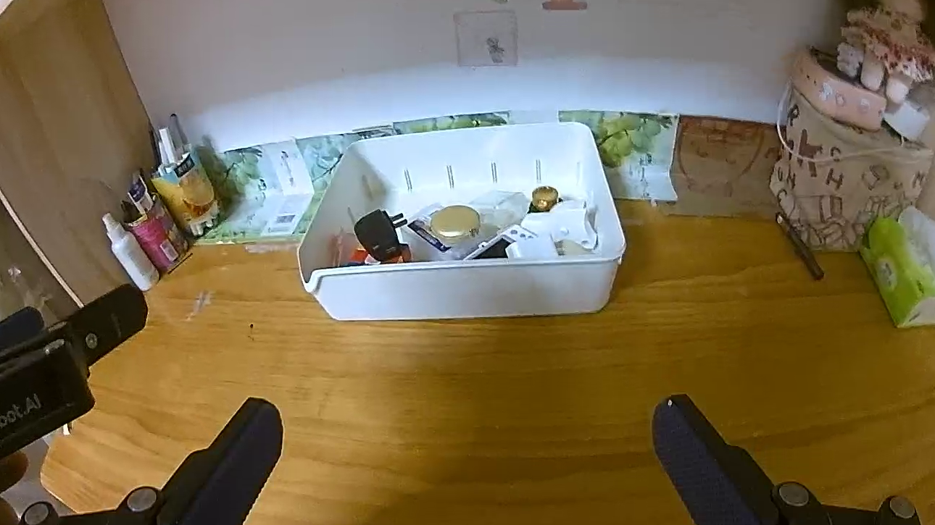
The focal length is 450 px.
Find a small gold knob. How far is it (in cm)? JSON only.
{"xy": [543, 193], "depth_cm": 51.3}
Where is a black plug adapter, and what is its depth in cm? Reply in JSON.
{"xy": [377, 230], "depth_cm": 44.9}
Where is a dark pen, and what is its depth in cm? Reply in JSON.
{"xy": [797, 246], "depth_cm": 45.3}
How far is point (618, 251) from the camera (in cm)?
37.7
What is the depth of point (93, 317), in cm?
11.2
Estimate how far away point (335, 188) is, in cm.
51.8
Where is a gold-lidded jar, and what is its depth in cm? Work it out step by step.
Position in the image: (454, 221)
Endpoints: (430, 225), (480, 225)
Size in pixels = 480 - 430 = 50 px
Real size ≈ 5.5 cm
Depth = focal length * real size / size in pixels = 450 * 5.5 / 50 = 49.5 cm
